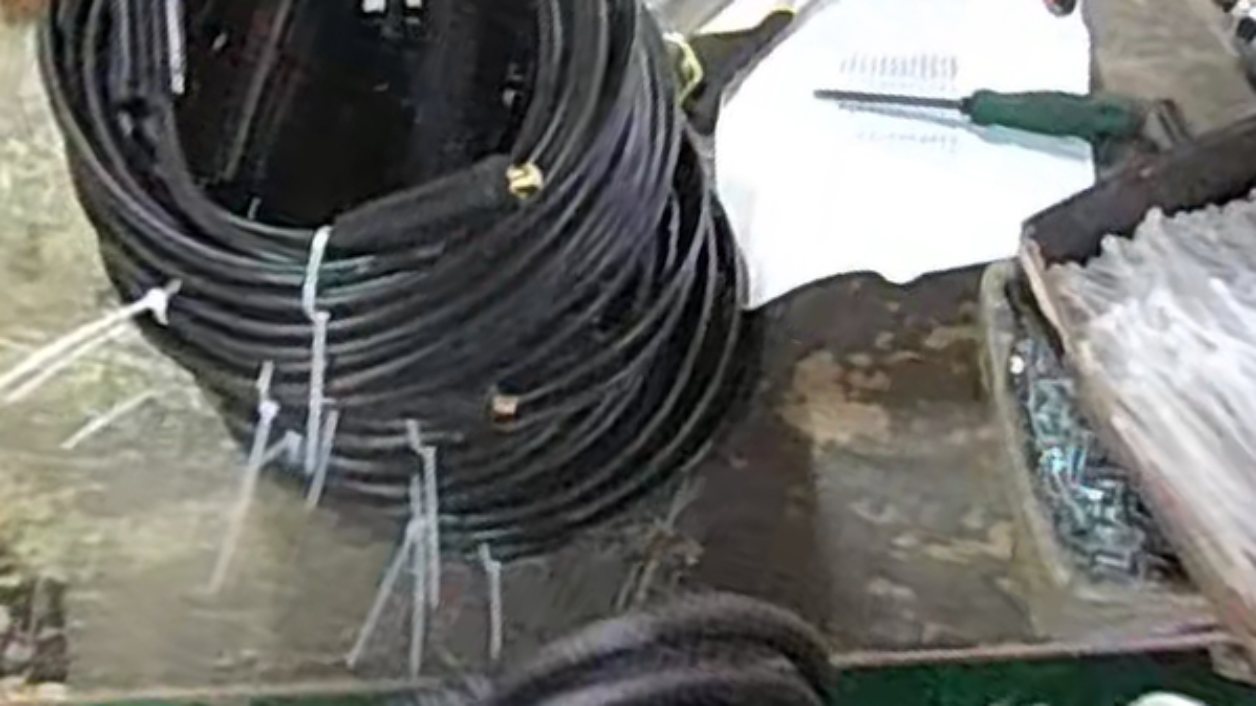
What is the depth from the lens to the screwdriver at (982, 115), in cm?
83.0
